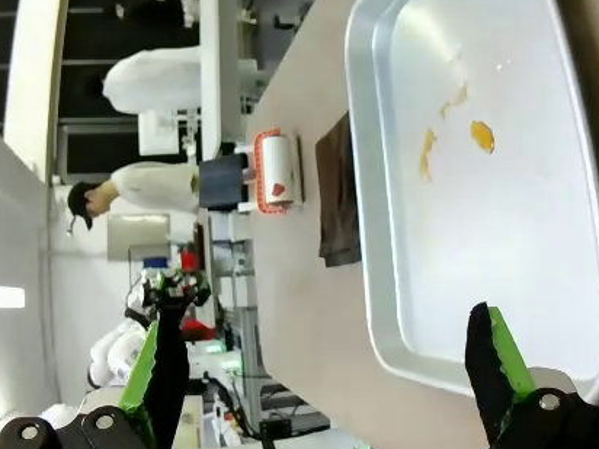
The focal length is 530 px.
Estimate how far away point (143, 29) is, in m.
5.795
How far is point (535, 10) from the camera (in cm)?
29.6
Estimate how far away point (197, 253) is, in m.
2.512
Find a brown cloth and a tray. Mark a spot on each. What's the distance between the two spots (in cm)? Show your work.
Brown cloth: pixel (340, 246), depth ≈ 62.3 cm
Tray: pixel (457, 45), depth ≈ 38.7 cm
Difference in the image plane ≈ 20.1 cm
Depth difference = 62.3 − 38.7 = 23.6 cm
Distance = √(difference in the image plane² + depth difference²) = √(20.1² + 23.6²) = 31.0 cm
